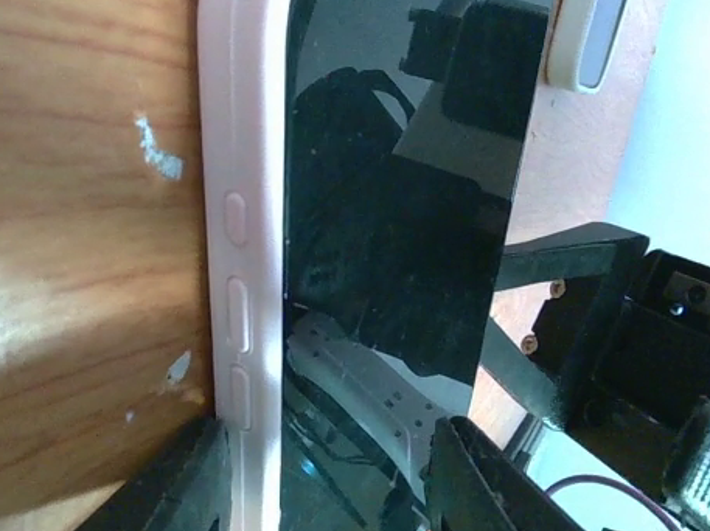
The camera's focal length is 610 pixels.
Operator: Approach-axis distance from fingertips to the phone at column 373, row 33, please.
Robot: About 1.0 centimeters.
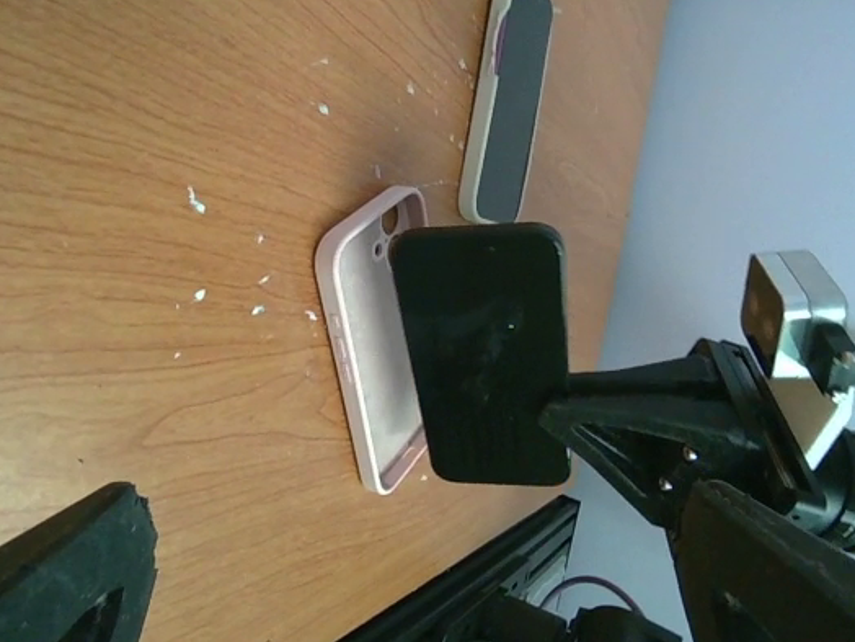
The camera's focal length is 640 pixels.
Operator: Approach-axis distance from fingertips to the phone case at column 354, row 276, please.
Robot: About 19.2 centimeters.
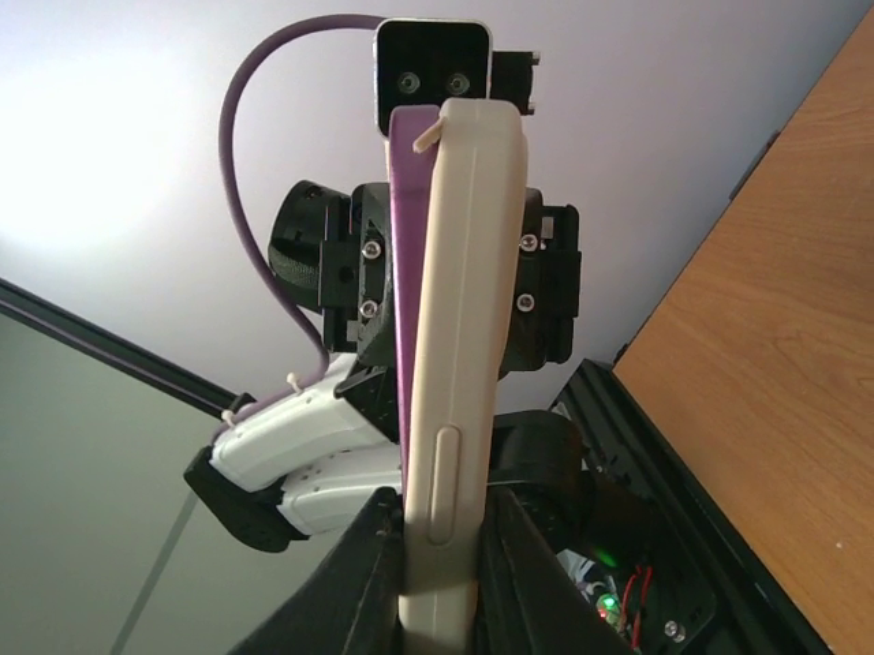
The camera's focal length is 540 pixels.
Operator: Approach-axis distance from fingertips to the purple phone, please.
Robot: About 1.8 centimeters.
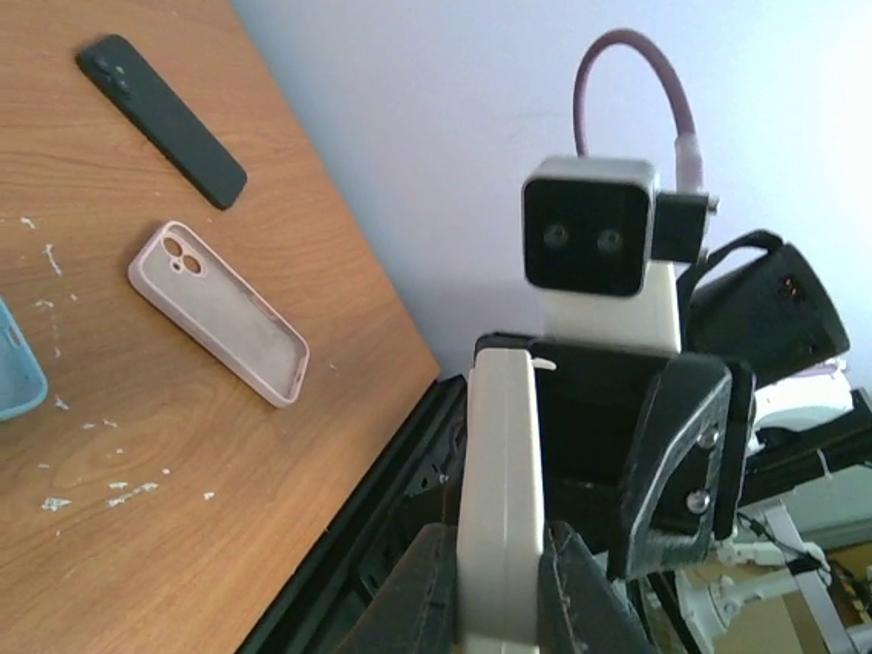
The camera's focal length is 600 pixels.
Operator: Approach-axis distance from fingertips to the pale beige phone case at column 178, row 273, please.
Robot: About 33.2 centimeters.
